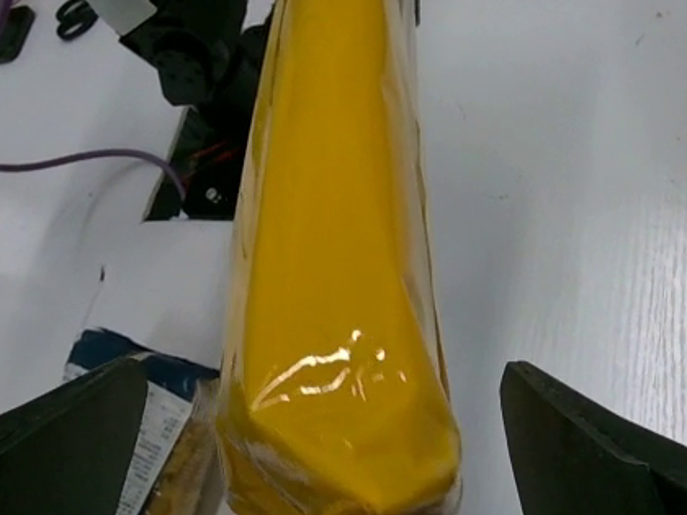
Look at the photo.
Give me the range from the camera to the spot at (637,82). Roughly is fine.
Estimated at 44 cm.

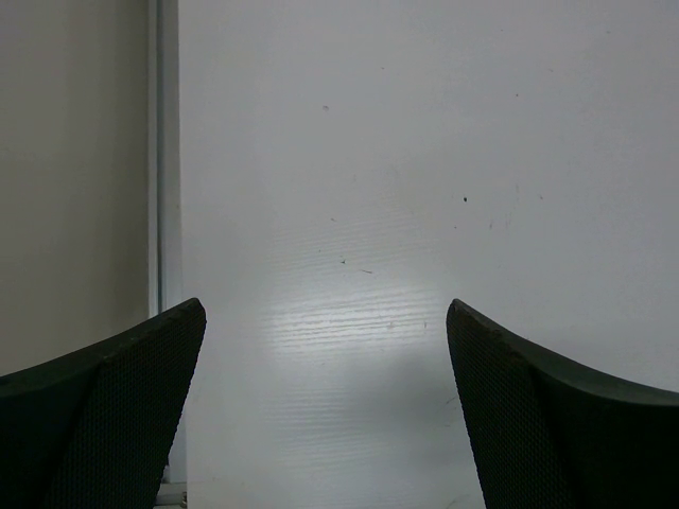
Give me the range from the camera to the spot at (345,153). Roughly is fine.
Estimated at 40 cm.

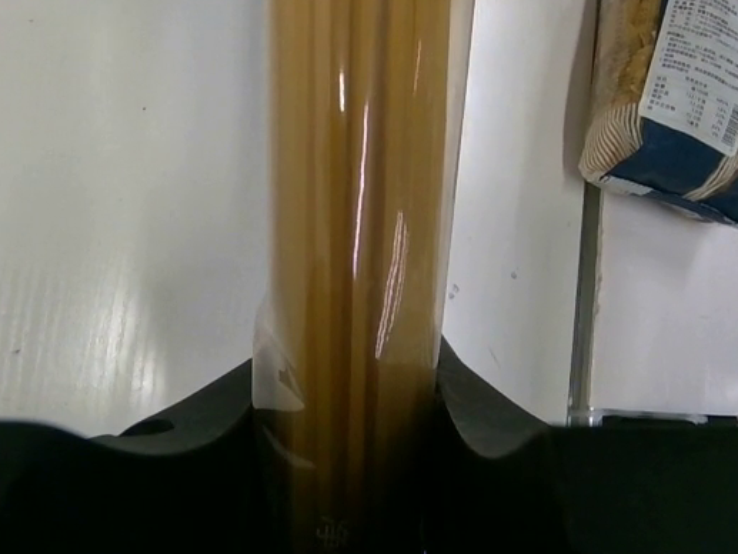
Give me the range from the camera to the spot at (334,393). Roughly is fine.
Estimated at 8 cm.

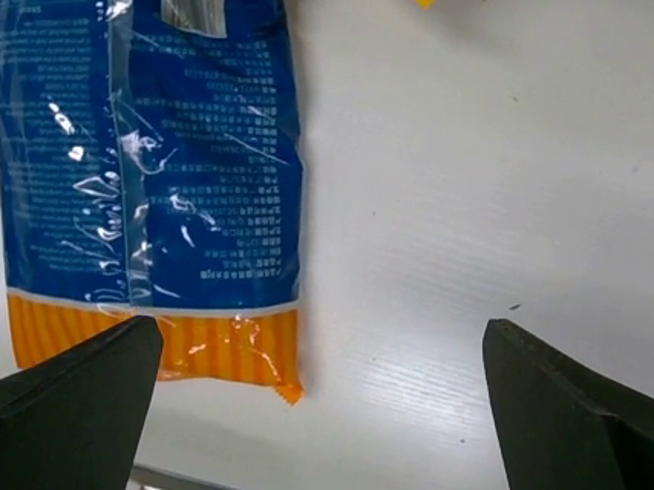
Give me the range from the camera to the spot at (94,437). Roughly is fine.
Estimated at 11 cm.

